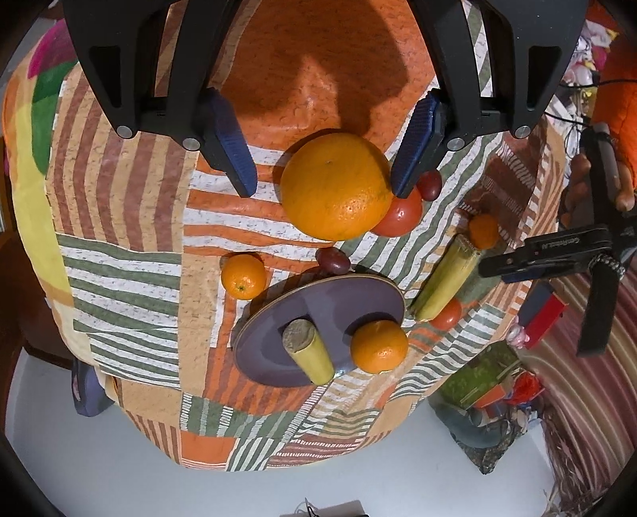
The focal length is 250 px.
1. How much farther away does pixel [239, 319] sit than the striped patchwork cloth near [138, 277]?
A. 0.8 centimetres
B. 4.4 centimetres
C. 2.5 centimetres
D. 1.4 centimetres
B.
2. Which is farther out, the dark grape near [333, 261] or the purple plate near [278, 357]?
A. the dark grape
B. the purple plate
B.
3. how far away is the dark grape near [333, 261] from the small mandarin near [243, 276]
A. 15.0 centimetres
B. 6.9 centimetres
B.
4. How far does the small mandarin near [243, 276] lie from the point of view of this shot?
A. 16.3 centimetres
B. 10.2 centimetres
A.
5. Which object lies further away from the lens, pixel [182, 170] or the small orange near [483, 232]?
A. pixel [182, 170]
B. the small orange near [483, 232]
B.
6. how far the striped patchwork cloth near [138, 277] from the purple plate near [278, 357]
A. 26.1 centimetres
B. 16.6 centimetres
B.
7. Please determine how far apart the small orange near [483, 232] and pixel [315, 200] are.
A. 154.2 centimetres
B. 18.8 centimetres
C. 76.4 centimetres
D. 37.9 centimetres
B.
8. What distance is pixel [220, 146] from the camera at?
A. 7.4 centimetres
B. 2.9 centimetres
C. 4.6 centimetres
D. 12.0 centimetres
A.
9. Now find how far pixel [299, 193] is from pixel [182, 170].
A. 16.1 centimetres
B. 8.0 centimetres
B.
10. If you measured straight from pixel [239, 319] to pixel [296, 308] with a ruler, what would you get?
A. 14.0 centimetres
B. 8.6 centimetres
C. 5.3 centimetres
C.
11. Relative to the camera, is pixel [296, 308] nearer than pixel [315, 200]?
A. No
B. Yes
A.
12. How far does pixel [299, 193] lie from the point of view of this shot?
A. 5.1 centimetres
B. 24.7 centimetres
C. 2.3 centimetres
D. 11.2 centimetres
D.
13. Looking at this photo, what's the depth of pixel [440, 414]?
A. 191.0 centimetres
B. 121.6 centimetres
B.
